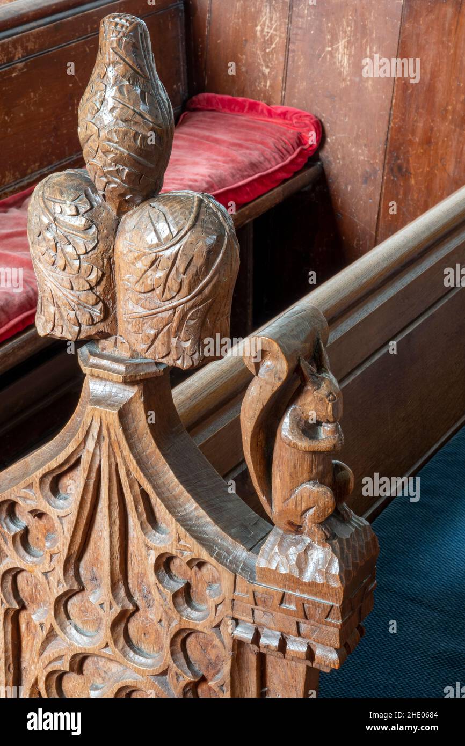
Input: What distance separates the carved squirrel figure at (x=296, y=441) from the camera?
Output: 1077 mm
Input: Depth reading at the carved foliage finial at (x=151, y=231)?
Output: 1078 mm
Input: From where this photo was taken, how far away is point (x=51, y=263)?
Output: 1127 mm
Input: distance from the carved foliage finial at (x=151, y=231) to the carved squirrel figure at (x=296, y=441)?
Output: 196 mm
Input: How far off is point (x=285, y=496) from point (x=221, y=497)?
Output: 96 mm
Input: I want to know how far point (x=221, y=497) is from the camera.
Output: 1180 mm
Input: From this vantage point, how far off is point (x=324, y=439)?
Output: 1078 mm
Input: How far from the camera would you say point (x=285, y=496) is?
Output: 1099 mm
